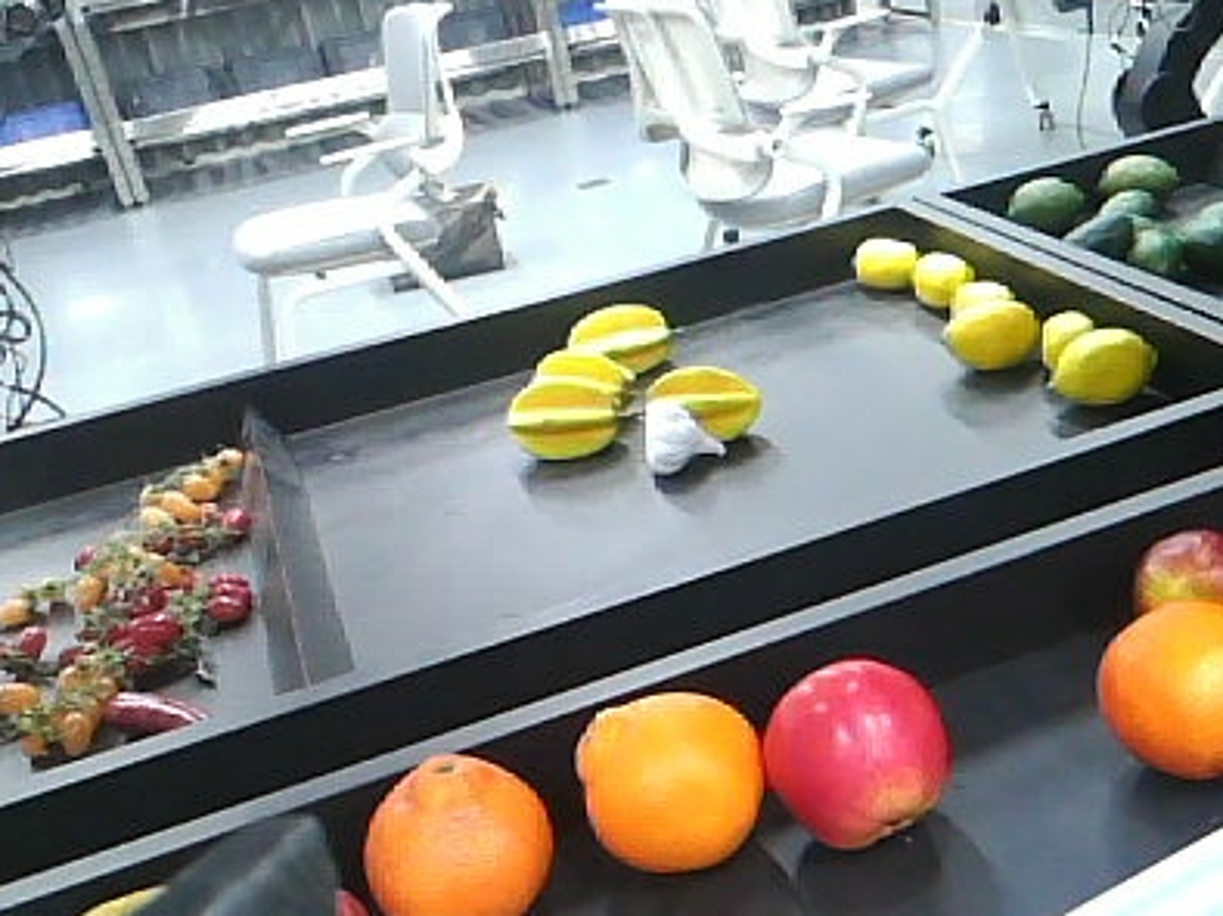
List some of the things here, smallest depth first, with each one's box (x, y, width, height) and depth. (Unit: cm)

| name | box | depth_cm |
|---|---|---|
| red apple | [764, 658, 189, 193] | 75.3 |
| orange fruit | [574, 692, 193, 181] | 75.9 |

